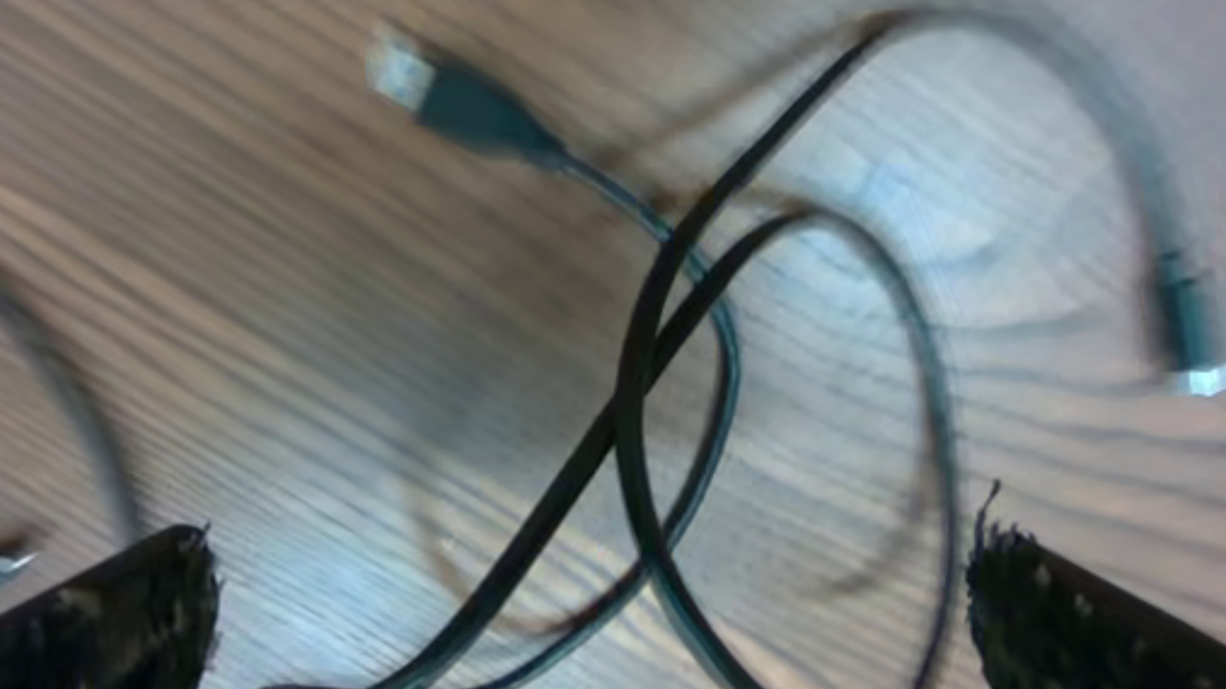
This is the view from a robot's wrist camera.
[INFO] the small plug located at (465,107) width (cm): 1.8
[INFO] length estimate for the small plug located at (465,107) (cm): 5.3
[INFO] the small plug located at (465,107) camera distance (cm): 19.1
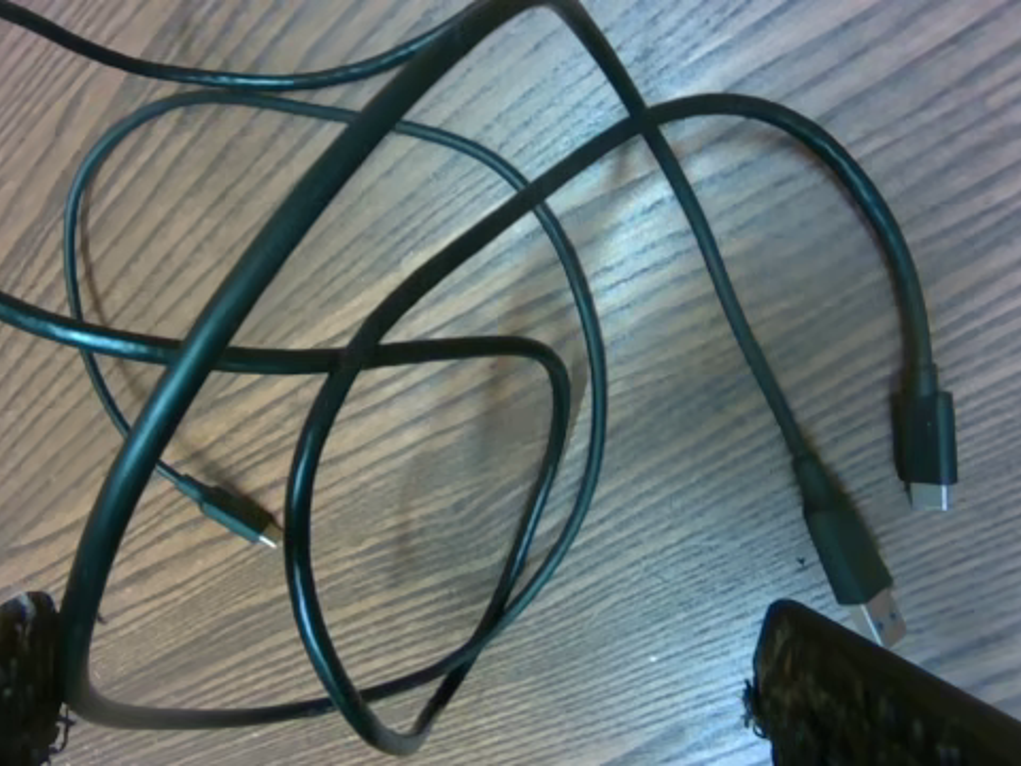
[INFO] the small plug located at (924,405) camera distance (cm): 16.7
